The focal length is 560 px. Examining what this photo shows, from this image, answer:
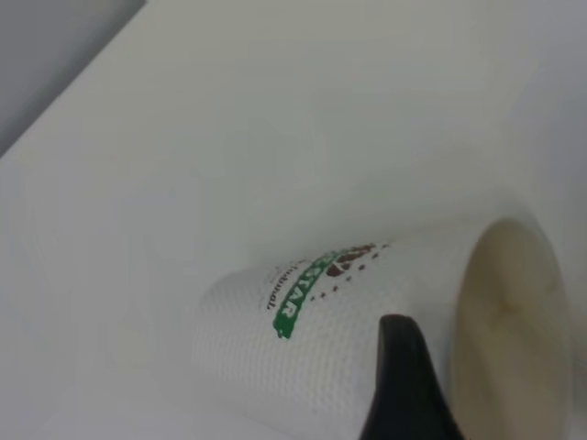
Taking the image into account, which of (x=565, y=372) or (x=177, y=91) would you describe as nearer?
(x=565, y=372)

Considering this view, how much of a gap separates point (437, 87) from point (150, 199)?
18.1 centimetres

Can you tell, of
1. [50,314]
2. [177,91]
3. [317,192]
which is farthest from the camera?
[50,314]

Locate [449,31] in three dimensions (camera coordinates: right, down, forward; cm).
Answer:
(6.4, -8.4, 24.3)

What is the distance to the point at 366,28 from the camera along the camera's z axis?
26.6cm

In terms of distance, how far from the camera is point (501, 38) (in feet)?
0.758

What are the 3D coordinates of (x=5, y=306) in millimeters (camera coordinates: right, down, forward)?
(-215, 59, 415)

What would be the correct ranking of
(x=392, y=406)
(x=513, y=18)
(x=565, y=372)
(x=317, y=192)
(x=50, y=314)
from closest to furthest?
(x=392, y=406), (x=565, y=372), (x=513, y=18), (x=317, y=192), (x=50, y=314)

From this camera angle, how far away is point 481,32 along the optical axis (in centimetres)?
23.5

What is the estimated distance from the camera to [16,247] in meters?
0.413

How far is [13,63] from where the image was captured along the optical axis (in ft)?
1.393

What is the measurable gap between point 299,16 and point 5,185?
274 mm

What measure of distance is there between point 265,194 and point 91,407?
183 mm

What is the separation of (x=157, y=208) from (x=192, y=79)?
0.257 ft

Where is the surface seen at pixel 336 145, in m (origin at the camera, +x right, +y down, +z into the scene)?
(0.017, -0.039, 0.270)

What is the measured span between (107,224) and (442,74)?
0.741 ft

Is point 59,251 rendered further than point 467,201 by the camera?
Yes

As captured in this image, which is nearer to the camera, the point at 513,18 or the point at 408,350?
the point at 408,350

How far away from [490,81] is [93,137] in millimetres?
256

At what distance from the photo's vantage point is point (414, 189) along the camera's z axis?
246 mm

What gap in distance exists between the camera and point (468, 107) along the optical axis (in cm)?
23.6

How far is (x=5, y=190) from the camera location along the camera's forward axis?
427mm

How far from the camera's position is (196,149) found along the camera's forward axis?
1.051ft
